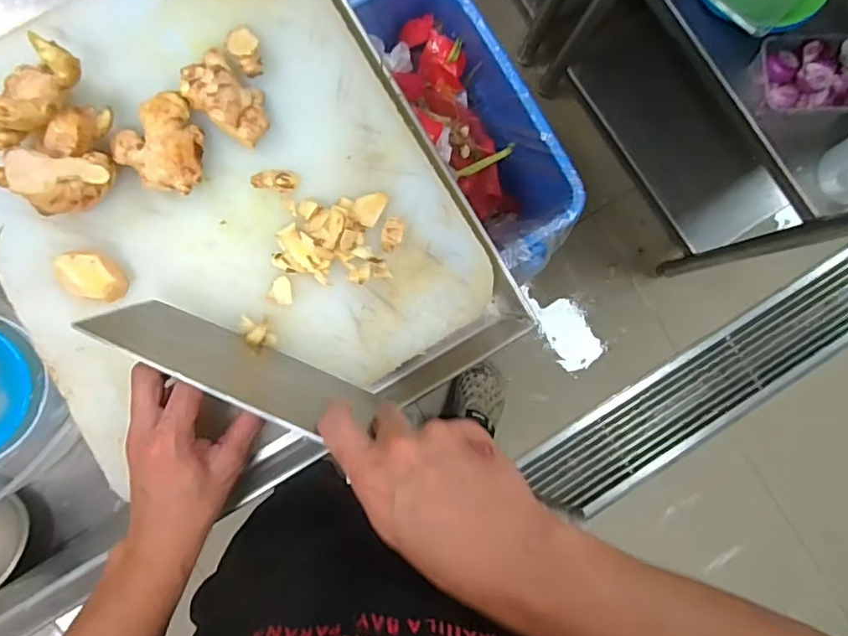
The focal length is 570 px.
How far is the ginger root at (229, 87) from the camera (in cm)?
45.9
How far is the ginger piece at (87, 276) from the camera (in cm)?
44.0
